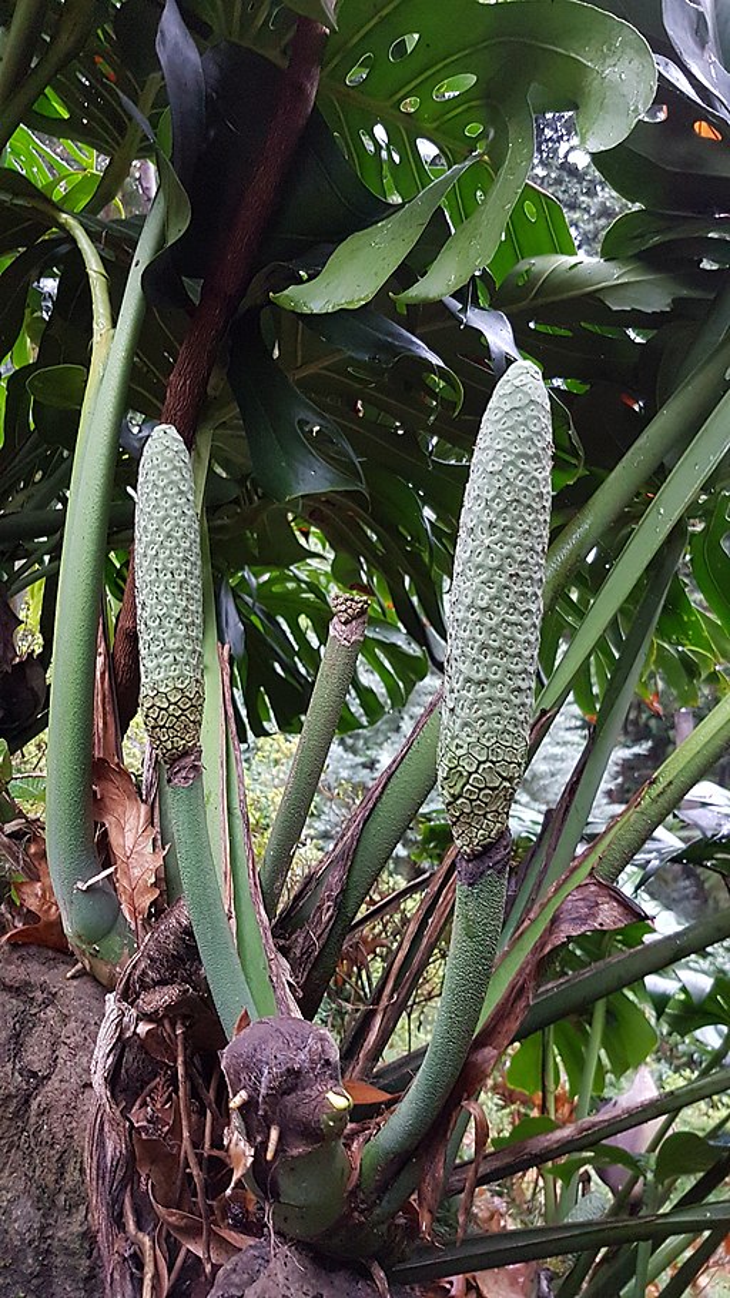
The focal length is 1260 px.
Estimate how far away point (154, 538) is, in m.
0.644
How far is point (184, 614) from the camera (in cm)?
63.6
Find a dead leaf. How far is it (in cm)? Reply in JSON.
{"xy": [512, 1012], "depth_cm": 68.1}
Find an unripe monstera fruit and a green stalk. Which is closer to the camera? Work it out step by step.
Unripe monstera fruit: at (498, 609), depth ≈ 53.8 cm
Green stalk: at (86, 596), depth ≈ 76.5 cm
Compare the depths: 53.8 < 76.5
Closer to the camera: unripe monstera fruit
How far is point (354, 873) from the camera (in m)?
0.791
